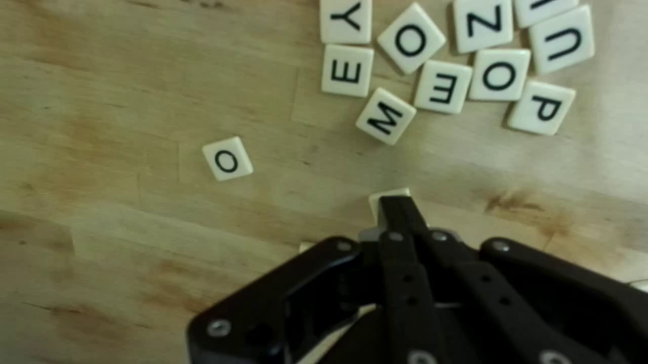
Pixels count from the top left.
Prompt: What does one of the tiles measure across (cm)? Round it. Say it as you would aloud.
Response: Two centimetres

Prompt: What's the camera's distance to the tiles (cm)? Round it. Say it as you would aloud.
Response: Fifteen centimetres

